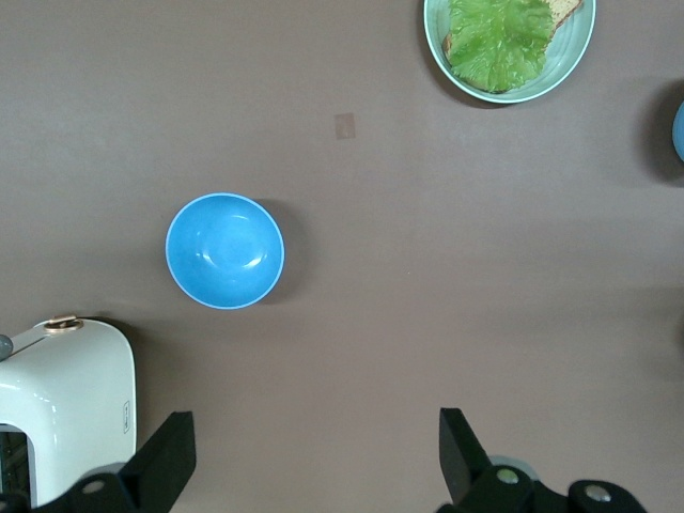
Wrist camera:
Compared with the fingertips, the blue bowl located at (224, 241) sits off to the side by 14cm to the left.
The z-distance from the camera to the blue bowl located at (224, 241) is 52cm.
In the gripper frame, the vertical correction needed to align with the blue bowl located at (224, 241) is 6cm up.
